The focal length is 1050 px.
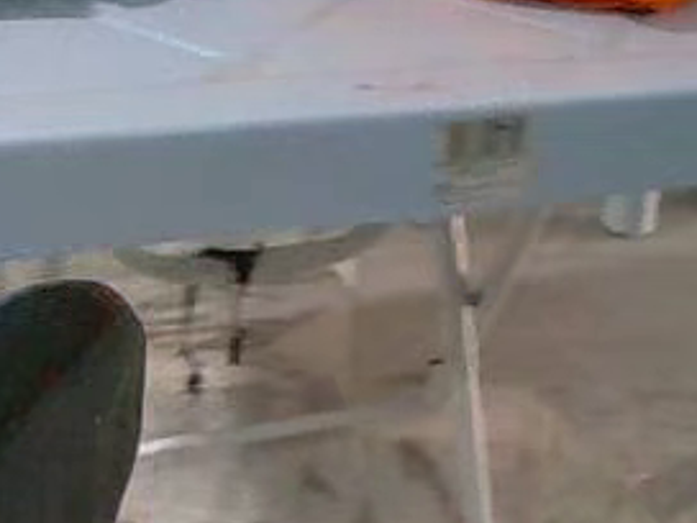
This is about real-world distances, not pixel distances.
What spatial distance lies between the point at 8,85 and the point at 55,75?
15mm

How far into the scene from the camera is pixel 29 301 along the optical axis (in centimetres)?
9.3

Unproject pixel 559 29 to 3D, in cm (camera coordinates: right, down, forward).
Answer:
(8.2, -8.9, 40.1)

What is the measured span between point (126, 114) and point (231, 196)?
0.041 m

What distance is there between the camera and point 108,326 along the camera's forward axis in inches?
3.67

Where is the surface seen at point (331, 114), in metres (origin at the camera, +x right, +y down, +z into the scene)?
(-0.004, -0.047, 0.334)

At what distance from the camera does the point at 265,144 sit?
1.080ft

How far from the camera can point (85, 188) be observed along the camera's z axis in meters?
0.321

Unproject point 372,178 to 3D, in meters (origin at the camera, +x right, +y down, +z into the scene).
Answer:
(0.009, -0.027, 0.342)

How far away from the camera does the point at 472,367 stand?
2.906ft

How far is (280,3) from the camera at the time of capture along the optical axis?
0.418 m

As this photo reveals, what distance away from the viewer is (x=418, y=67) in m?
0.366

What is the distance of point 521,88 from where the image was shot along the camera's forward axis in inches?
13.87

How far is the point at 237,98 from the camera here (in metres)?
0.342
